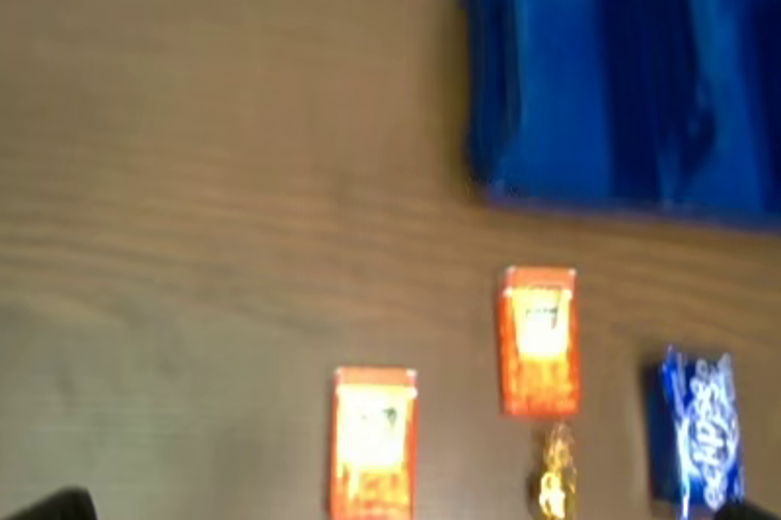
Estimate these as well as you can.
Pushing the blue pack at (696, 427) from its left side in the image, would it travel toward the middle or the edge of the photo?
The edge.
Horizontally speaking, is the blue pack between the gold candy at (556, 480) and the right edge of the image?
Yes.
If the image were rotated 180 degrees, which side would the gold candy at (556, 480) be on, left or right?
Left.
